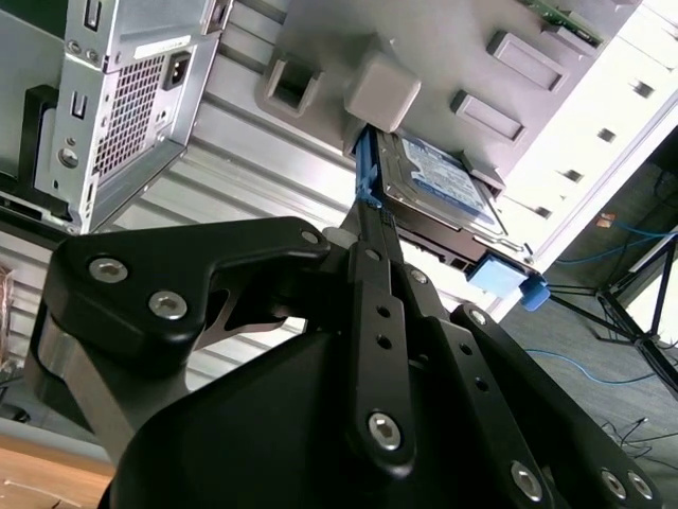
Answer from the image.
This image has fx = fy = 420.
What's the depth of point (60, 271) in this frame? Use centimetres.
about 7.1 centimetres
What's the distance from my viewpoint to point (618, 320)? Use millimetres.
about 1193 millimetres
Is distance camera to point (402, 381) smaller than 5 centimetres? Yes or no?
no
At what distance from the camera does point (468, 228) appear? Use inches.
about 8.8 inches
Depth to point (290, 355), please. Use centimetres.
about 8.0 centimetres
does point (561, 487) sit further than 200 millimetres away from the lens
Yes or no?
no
